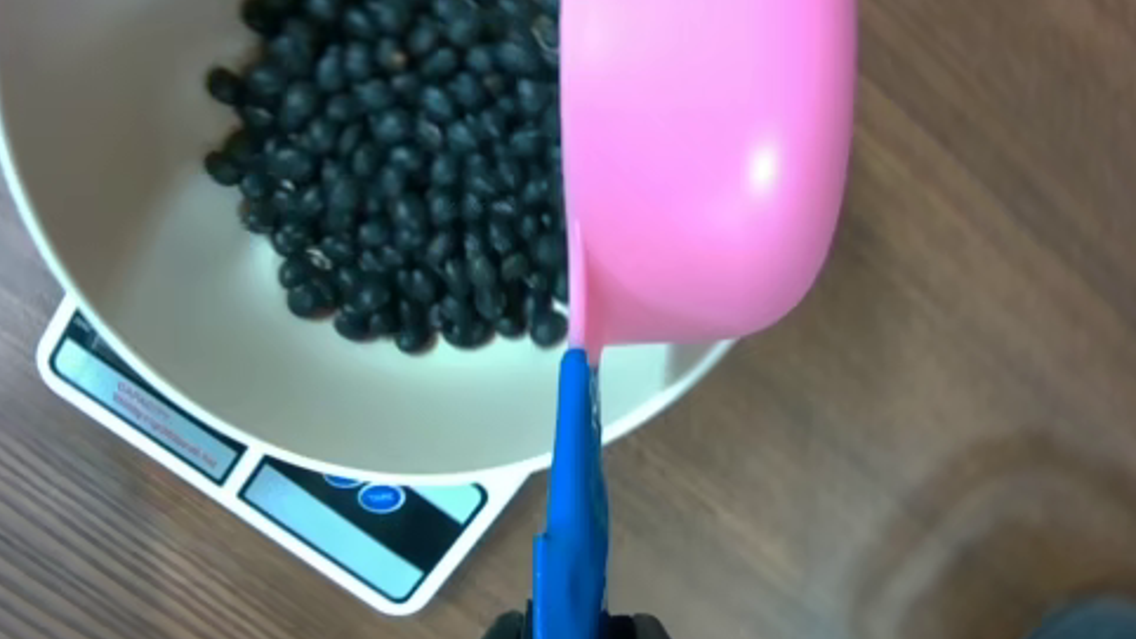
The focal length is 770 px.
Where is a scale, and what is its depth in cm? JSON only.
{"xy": [382, 536], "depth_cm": 25.7}
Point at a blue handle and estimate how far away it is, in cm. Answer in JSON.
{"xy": [576, 585], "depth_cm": 7.5}
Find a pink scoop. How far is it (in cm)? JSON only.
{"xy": [708, 45], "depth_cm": 9.6}
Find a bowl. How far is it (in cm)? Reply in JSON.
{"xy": [109, 27], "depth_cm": 17.0}
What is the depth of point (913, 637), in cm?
29.0
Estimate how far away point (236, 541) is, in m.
0.276
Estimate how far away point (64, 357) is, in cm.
24.4
